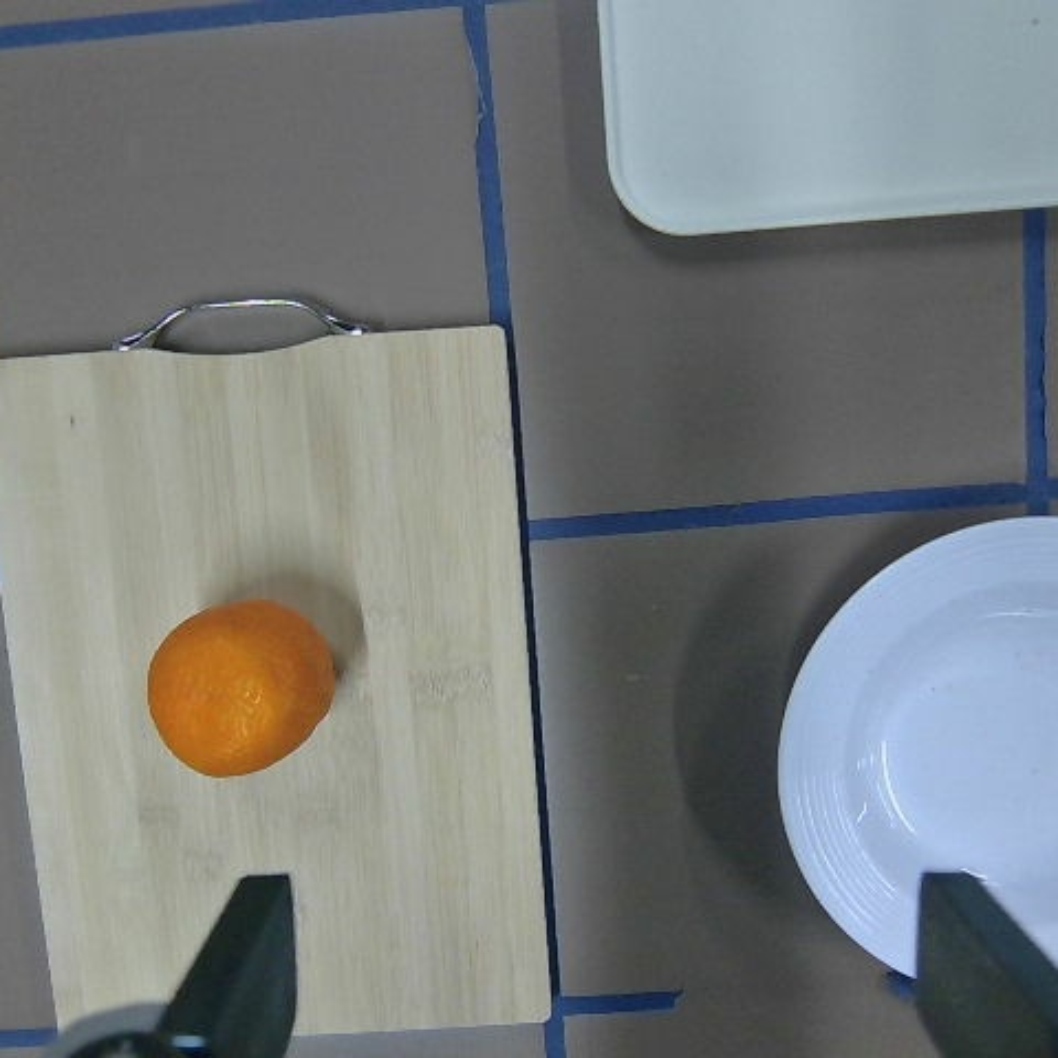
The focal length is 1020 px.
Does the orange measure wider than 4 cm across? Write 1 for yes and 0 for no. 1
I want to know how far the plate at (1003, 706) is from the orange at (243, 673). roughly 34.8 cm
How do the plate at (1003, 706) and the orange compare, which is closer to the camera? the orange
